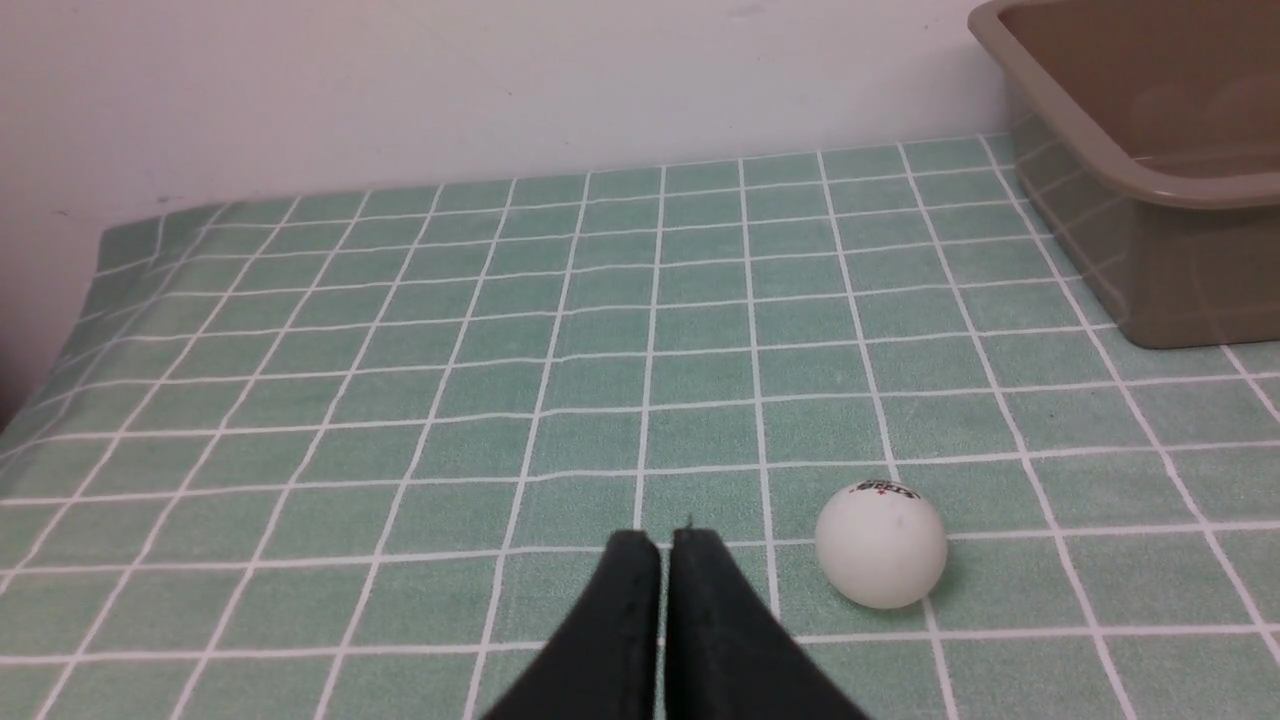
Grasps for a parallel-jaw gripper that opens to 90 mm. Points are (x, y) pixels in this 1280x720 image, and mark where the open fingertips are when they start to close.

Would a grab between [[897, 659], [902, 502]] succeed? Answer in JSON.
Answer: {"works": true}

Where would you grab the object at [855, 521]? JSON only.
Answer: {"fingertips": [[779, 554], [981, 596]]}

